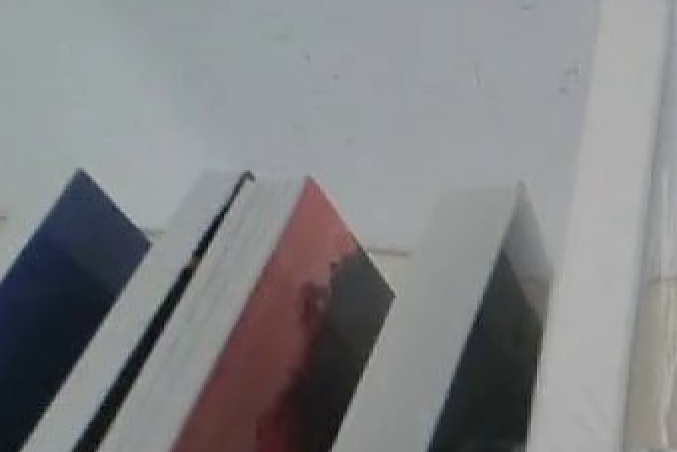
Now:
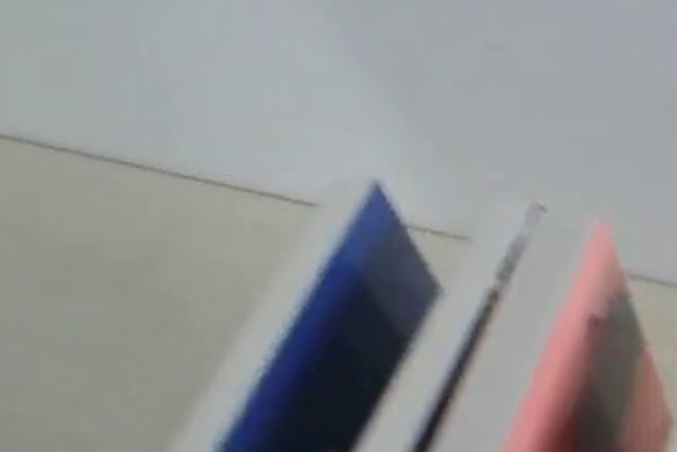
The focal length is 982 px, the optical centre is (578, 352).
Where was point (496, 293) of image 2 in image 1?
[189, 270]
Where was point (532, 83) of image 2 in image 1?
[313, 67]
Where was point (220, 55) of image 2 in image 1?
out of view
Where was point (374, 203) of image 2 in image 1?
[75, 195]
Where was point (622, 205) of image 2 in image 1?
[438, 187]
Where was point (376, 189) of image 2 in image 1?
[75, 179]
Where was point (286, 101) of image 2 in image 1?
[74, 124]
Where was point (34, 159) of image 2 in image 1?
out of view
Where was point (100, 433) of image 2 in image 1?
out of view
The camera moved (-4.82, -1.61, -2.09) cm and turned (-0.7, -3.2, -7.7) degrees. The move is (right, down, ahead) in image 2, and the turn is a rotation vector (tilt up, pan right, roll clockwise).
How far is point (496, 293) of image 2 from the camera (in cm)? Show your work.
Match in image 1: (189, 270)
Lens distortion: small
Without the rotation = (189, 270) rotated by (0.7, 3.2, 7.7) degrees = (265, 213)
Parallax in x = 265 - 496 = -231 px
Pixels from centre = 265 - 578 = -313 px
Depth = (focal length * move right - pixels from centre * move ahead) / parallax = (982 * (-4.82) - (-313) * (-2.09)) / (-231) = (-4733.24 - 654.17) / (-231) = -5387.41 / (-231) = 23.3 cm
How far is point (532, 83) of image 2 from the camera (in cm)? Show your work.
Match in image 1: (313, 67)
Lens distortion: small
Without the rotation = (313, 67) rotated by (0.7, 3.2, 7.7) degrees = (411, 29)
Parallax in x = 411 - 532 = -121 px
Pixels from centre = 411 - 578 = -167 px
Depth = (focal length * move right - pixels from centre * move ahead) / parallax = (982 * (-4.82) - (-167) * (-2.09)) / (-121) = (-4733.24 - 349.03) / (-121) = -5082.27 / (-121) = 42.0 cm
